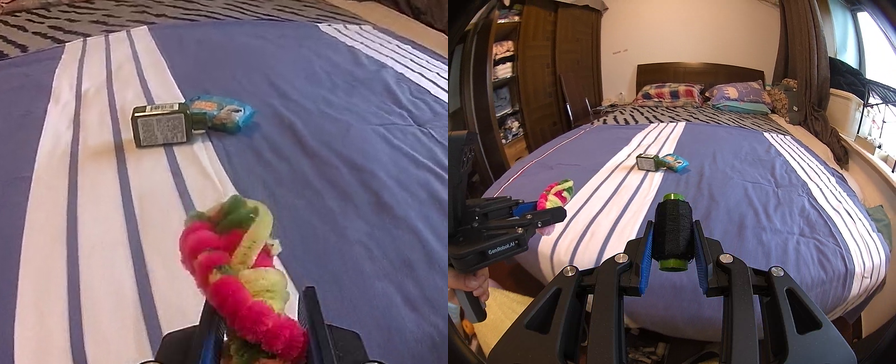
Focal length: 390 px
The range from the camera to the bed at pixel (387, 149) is 42.3 cm.
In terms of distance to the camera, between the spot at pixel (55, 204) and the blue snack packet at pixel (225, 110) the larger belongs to the blue snack packet at pixel (225, 110).
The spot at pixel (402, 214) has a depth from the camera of 32.0 cm.
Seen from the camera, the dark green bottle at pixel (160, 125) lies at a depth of 40.4 cm.
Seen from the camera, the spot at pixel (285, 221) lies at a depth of 31.7 cm.
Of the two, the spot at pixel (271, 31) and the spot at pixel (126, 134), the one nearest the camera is the spot at pixel (126, 134).
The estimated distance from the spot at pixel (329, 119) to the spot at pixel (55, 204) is 33.9 cm.
